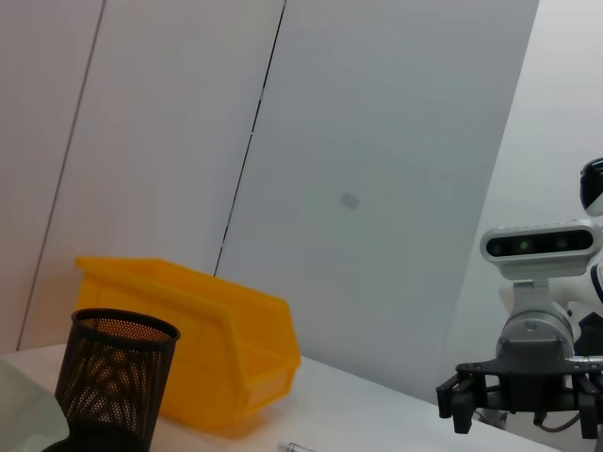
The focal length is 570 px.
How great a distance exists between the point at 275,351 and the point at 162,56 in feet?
1.258

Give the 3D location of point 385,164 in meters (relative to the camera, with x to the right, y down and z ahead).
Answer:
(0.144, -0.103, 0.915)

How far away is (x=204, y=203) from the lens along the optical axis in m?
0.893

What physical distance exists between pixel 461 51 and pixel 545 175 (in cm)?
171.0

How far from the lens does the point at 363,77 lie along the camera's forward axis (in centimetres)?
92.5

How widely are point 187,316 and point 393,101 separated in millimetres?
539

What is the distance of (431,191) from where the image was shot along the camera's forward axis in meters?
0.896

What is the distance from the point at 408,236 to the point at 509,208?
5.598ft

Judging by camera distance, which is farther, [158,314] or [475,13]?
[475,13]

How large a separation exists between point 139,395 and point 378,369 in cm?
55.7

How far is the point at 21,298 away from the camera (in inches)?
23.75

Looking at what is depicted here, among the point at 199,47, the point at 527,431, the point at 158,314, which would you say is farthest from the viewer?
the point at 527,431

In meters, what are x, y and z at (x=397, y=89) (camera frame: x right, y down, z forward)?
(0.161, -0.220, 0.911)

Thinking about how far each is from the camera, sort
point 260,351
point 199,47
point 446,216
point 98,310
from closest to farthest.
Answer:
point 98,310 → point 260,351 → point 199,47 → point 446,216

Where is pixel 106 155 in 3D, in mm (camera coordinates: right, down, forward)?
(-217, -84, 664)

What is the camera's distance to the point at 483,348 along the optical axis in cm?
242.5

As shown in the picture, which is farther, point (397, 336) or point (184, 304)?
point (397, 336)

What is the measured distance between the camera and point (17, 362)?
591 millimetres

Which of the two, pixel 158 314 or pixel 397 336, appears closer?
pixel 158 314

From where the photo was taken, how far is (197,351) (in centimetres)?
53.0

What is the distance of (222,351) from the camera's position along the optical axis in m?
0.517

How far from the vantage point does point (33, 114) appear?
1.834 feet

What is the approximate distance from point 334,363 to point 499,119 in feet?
1.507
